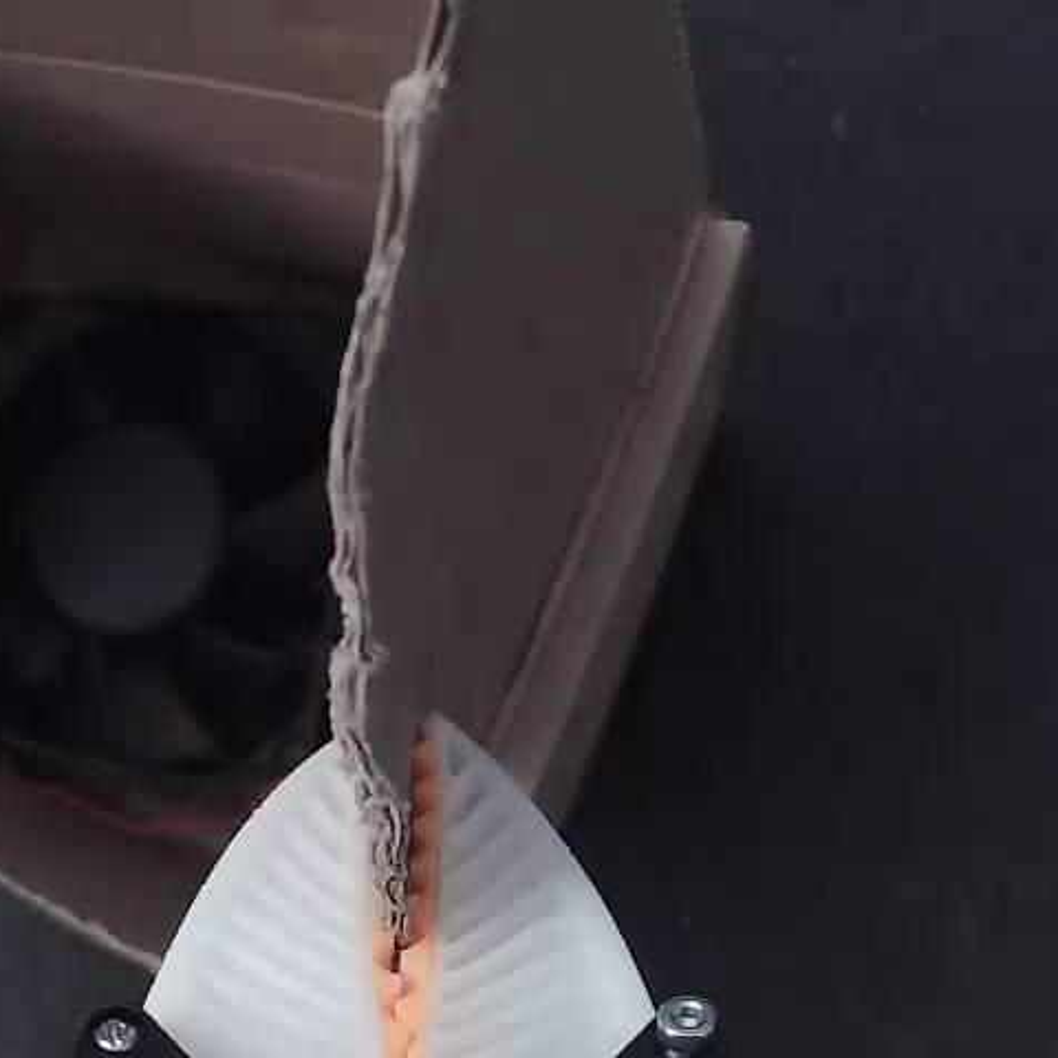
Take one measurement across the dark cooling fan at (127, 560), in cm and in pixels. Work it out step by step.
Physical size ≈ 11.6 cm
Edges: (108, 803), (148, 304)
Apparent size = sqrt((148 - 108)^2 + (803 - 304)^2) = 501 px
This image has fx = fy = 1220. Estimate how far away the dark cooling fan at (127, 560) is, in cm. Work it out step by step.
Depth = focal length * physical size / apparent size = 1220 * 11.6 / 501 = 28.2 cm
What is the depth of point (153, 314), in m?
0.269
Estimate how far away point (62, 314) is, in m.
0.274
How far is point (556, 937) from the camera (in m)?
0.111
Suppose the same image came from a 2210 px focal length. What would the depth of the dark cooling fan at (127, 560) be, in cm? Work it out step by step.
Depth = focal length * physical size / apparent size = 2210 * 11.6 / 501 = 51.2 cm
